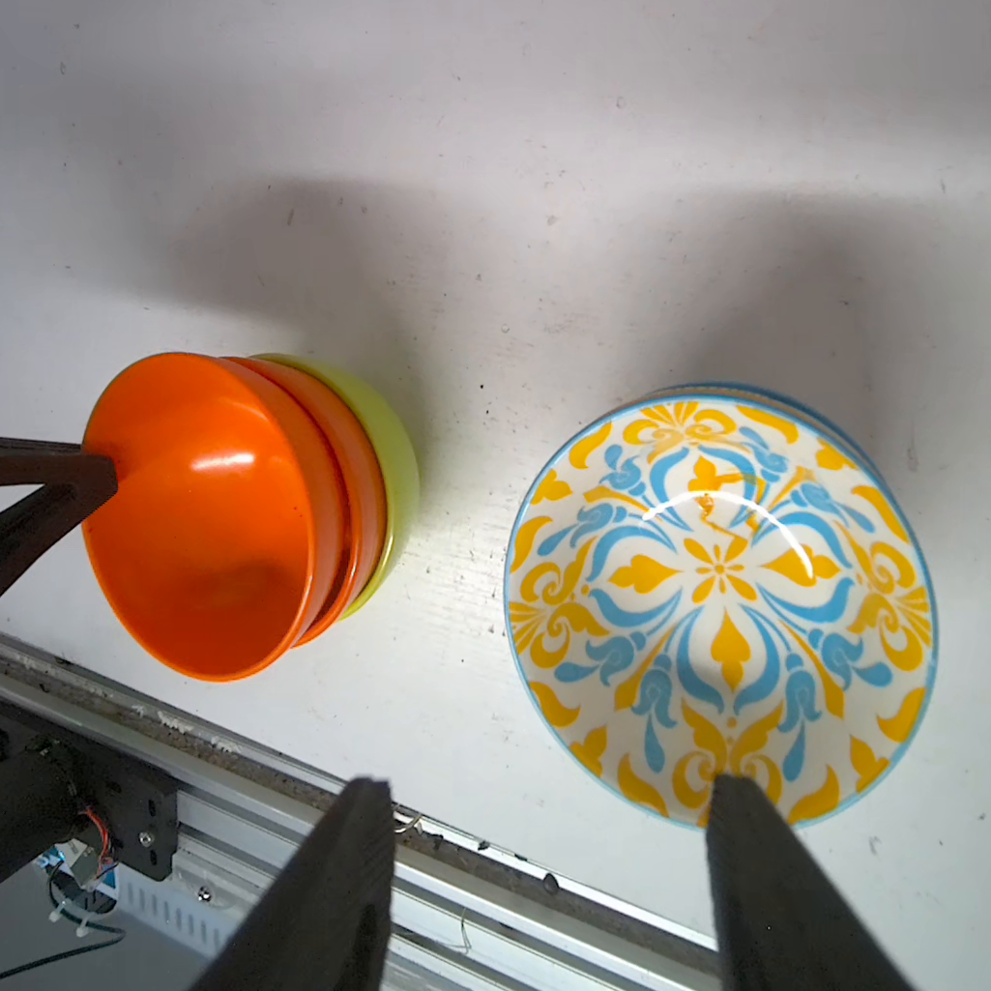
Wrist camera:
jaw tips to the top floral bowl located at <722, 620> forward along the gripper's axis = 117 mm
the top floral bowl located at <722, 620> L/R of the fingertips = right
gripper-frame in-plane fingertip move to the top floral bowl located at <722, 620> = right by 61 mm, down by 66 mm
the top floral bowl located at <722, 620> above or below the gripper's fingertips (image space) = above
